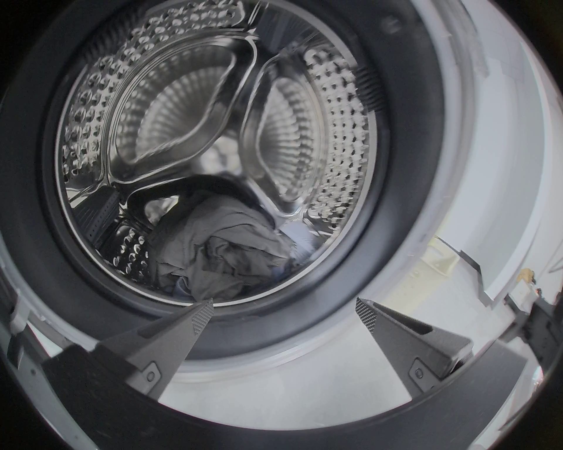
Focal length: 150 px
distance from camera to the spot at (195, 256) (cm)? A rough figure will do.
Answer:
Roughly 19 centimetres from the viewpoint.
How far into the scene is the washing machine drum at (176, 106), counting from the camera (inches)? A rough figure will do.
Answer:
Depth: 8 inches.
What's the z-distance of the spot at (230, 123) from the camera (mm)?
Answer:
About 235 millimetres.
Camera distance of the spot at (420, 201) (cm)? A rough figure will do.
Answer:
10 centimetres, roughly.
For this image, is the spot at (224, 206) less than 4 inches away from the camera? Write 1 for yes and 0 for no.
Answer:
0
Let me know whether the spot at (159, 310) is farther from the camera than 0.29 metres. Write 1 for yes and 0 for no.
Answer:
0
